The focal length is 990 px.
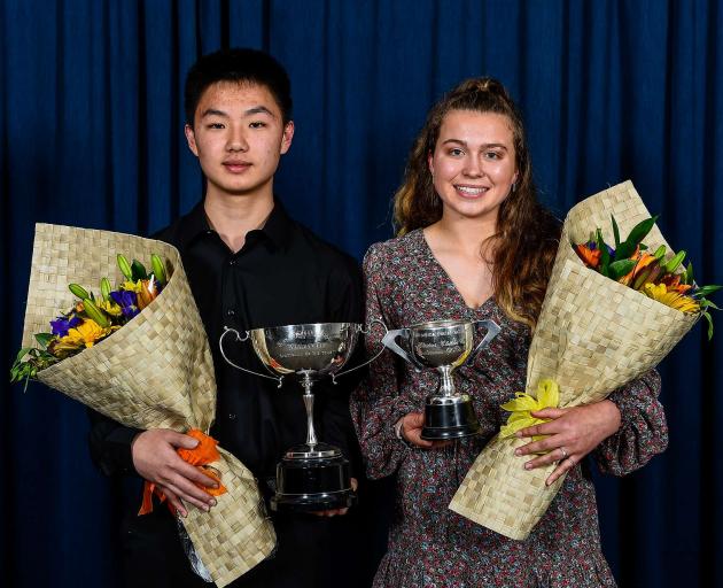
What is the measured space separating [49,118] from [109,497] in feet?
3.78

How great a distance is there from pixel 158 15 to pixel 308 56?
0.45 metres

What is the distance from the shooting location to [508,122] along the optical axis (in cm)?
221

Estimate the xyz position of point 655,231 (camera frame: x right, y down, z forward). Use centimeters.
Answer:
(59, -12, 198)

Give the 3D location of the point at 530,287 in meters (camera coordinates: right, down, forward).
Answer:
(0.36, -0.01, 2.10)

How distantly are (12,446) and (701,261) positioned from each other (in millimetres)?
2122

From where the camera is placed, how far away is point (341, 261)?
229 centimetres

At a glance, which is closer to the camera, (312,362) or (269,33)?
(312,362)

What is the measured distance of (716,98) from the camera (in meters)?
2.88

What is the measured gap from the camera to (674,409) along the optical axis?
2.90m

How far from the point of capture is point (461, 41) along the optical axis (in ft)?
9.62

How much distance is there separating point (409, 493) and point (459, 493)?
176 mm

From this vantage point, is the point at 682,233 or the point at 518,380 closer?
the point at 518,380

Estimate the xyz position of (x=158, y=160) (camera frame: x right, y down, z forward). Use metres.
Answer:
(-0.60, -0.39, 2.93)

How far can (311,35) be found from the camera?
9.66 feet

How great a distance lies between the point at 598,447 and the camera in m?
2.04

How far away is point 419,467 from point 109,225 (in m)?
1.38

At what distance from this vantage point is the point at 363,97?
2.95 metres

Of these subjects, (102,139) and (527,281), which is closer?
(527,281)

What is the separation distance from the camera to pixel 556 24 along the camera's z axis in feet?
9.50

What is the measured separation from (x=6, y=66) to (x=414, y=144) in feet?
4.45
